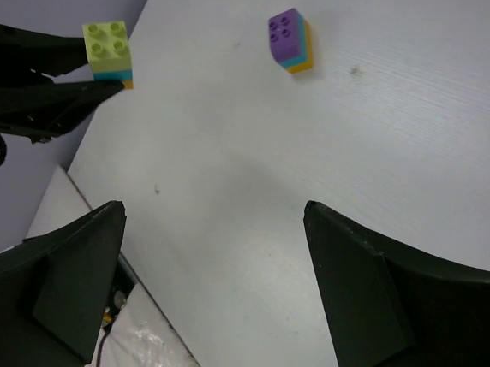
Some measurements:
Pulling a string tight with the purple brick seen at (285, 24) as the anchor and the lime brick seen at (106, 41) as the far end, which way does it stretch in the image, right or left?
Left.
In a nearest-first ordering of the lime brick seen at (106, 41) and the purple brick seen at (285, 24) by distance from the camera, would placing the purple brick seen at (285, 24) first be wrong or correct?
Wrong.
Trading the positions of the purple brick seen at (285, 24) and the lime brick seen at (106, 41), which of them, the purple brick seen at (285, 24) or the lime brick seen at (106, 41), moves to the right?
The lime brick.
